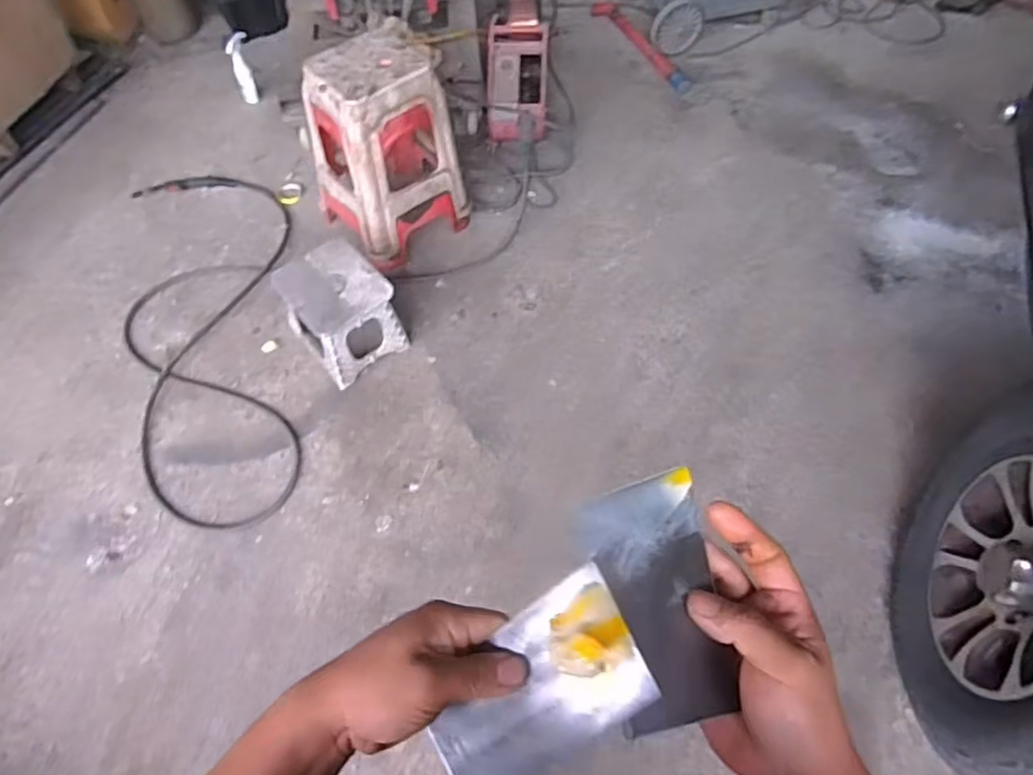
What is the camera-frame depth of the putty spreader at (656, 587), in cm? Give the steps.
Edge pixels: (632, 484), (690, 724)
Real span across the line of sight ≈ 13.9 cm
Span in pixels = sqrt((690 - 632)^2 + (724 - 484)^2) = 247 px
Focal length ≈ 620 px
Depth = focal length * real span / span in pixels = 620 * 13.9 / 247 = 34.9 cm
